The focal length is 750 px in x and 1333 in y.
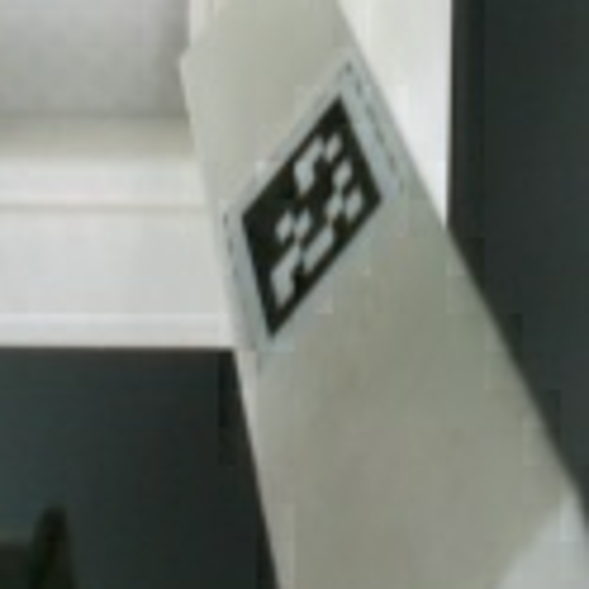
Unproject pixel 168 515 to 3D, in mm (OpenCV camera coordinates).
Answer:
(-39, 38, 238)

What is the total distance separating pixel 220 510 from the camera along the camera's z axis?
23.6 centimetres

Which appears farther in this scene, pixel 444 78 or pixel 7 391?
pixel 7 391

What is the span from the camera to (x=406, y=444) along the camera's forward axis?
0.085 m

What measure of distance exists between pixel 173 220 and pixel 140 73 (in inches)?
1.32

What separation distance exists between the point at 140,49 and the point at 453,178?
0.294ft

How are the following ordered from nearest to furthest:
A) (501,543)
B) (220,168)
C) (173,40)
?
1. (501,543)
2. (220,168)
3. (173,40)

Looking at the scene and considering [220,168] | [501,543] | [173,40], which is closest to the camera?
[501,543]

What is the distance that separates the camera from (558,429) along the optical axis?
0.730ft

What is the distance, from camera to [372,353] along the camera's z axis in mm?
94

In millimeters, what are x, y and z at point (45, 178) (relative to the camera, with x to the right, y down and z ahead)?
(-61, -16, 189)

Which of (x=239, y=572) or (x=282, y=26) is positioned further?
(x=239, y=572)

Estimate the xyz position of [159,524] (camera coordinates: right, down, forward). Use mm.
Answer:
(-42, 40, 239)

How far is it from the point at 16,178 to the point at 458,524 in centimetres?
14.4

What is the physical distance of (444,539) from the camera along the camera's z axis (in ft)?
0.256

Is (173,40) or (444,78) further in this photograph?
(173,40)

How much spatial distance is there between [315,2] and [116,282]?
0.080 meters

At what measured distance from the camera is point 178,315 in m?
0.193

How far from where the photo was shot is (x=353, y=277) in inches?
3.98

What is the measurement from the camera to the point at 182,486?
0.235 m

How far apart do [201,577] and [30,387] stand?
6.1 centimetres

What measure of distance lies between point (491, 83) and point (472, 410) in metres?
0.133

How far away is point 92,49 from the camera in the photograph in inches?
8.18
